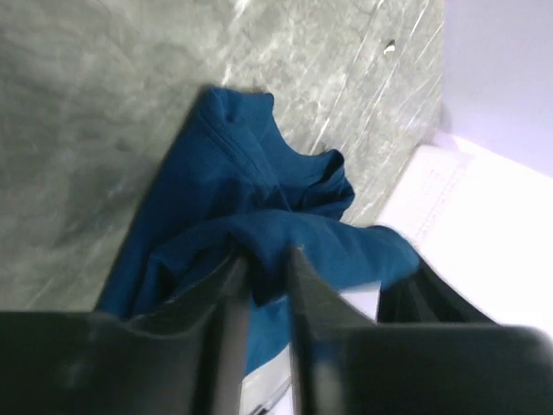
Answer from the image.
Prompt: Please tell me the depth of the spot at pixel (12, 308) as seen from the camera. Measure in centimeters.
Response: Roughly 13.1 cm.

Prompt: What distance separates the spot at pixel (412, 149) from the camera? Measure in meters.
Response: It's roughly 0.666 m from the lens.

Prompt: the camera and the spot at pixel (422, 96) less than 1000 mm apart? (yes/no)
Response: Yes.

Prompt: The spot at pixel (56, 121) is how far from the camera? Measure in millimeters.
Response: Approximately 109 mm.

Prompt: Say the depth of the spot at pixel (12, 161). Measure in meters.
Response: 0.105 m.

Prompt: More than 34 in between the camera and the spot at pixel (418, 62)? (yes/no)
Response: No.

